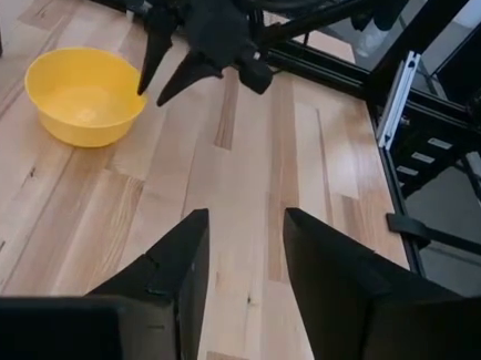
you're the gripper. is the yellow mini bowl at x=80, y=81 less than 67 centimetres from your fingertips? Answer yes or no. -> yes
